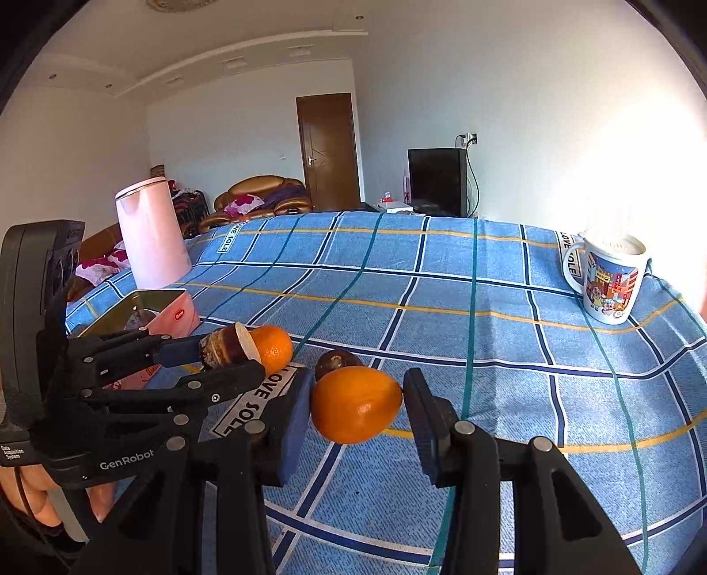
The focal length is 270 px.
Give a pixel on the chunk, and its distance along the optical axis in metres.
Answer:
(228, 347), 0.147 metres

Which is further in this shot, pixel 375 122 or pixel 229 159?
pixel 229 159

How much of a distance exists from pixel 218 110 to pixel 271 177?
1592 mm

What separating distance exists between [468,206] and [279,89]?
3.707m

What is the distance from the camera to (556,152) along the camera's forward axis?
2.643 ft

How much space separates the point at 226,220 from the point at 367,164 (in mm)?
2234

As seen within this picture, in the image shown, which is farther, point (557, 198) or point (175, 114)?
point (175, 114)

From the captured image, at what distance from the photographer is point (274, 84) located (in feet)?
10.067

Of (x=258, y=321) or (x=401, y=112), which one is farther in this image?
(x=401, y=112)

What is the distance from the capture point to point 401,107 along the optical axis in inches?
85.16

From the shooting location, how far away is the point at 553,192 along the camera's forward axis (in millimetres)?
914

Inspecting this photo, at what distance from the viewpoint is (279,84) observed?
121.52 inches

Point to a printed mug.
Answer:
(611, 282)

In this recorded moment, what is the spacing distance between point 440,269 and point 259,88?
4580 mm

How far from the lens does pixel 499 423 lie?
0.153 metres

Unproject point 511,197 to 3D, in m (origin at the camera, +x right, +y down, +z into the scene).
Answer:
(0.834, -0.580, 1.210)

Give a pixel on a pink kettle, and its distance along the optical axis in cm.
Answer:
[152, 239], 39.8 cm

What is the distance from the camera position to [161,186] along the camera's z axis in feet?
1.261

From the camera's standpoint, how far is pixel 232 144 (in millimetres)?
3388

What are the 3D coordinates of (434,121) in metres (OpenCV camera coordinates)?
(0.604, -1.423, 1.698)

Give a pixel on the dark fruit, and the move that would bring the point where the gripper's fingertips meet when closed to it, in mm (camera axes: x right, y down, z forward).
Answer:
(335, 360), offset (-16, 3, 61)
